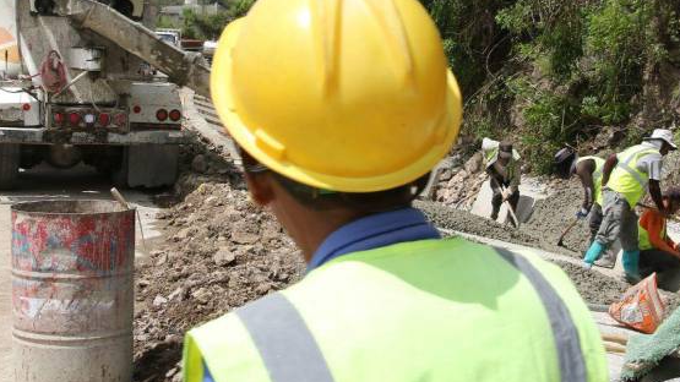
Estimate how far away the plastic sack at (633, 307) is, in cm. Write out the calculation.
Edges: (611, 318), (656, 276)
True size ≈ 29.7 cm
Apparent size = √((656 − 611)² + (318 − 276)²) = 62 px
Focal length ≈ 1090 px
Depth = focal length × true size / apparent size = 1090 × 29.7 / 62 = 522.1 cm
